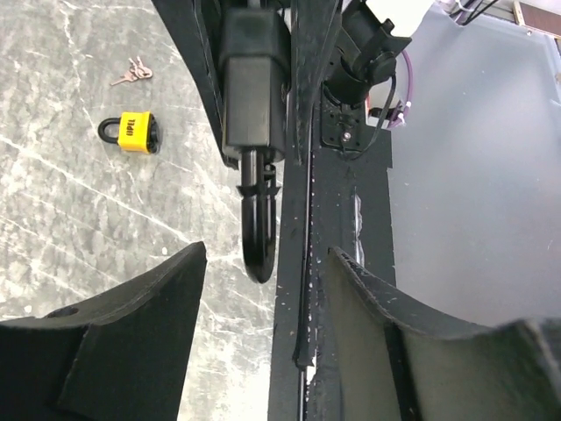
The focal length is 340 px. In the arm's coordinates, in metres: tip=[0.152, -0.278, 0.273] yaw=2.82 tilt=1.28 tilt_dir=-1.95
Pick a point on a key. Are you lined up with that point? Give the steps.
Key: at (129, 76)
Spot straight below the gripper: (265, 253)
Gap right in the image ≈ -0.155 m
Gap up in the image ≈ 0.303 m
Image right, in the arm's axes = (cos(yaw), sin(yaw)) = (cos(2.82), sin(2.82)) = (-0.949, 0.316)
Image up, in the arm's axes = (-sin(yaw), cos(yaw)) = (-0.316, -0.949)
Move = gap right × image right + gap up × image up = -0.155 × (-0.949, 0.316) + 0.303 × (-0.316, -0.949) = (0.051, -0.337) m
New position = tip + move = (0.152, -0.278) + (0.051, -0.337) = (0.203, -0.615) m
Distance to move = √(0.051² + (-0.337)²) = 0.341 m
Lined up (within 0.02 m)? 0.341 ≥ 0.02, so no
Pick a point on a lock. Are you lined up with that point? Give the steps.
Lock: at (138, 131)
Spot straight below the gripper: (265, 253)
Gap right in the image ≈ -0.121 m
Gap up in the image ≈ 0.202 m
Image right, in the arm's axes = (cos(yaw), sin(yaw)) = (cos(2.82), sin(2.82)) = (-0.949, 0.316)
Image up, in the arm's axes = (-sin(yaw), cos(yaw)) = (-0.316, -0.949)
Move = gap right × image right + gap up × image up = -0.121 × (-0.949, 0.316) + 0.202 × (-0.316, -0.949) = (0.051, -0.230) m
New position = tip + move = (0.152, -0.278) + (0.051, -0.230) = (0.203, -0.508) m
Distance to move = √(0.051² + (-0.230)²) = 0.236 m
Lined up (within 0.02 m)? 0.236 ≥ 0.02, so no
